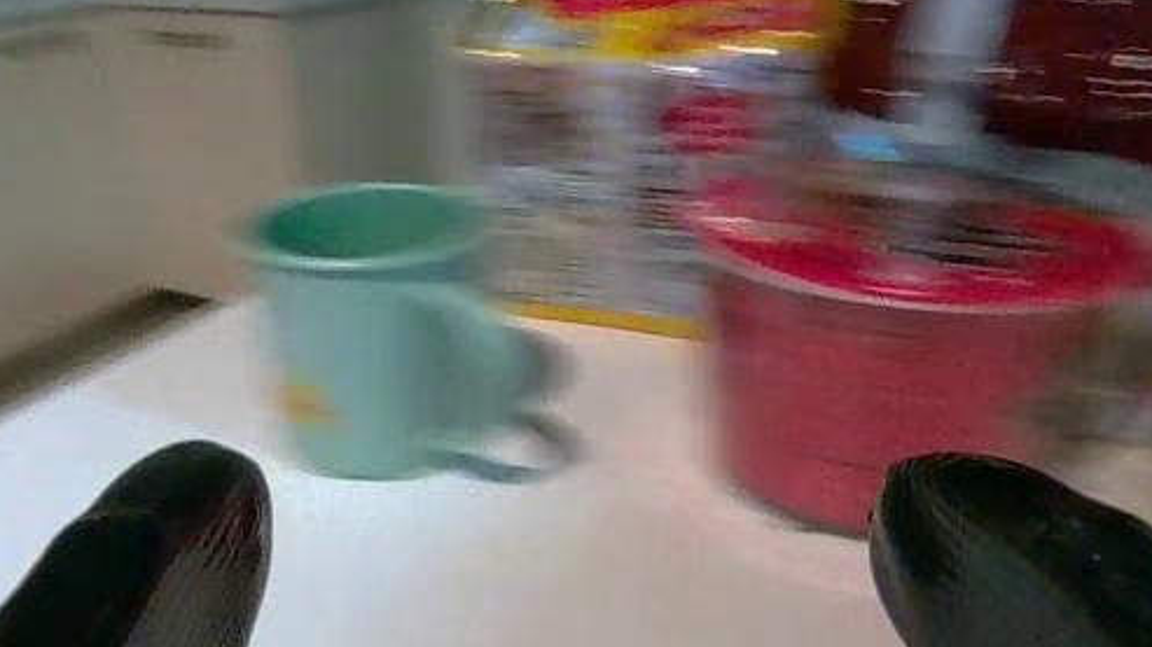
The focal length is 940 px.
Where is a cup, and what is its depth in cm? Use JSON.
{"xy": [400, 370], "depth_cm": 29.4}
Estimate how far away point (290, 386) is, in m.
0.309
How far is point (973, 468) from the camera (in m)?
0.089
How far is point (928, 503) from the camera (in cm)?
8.9
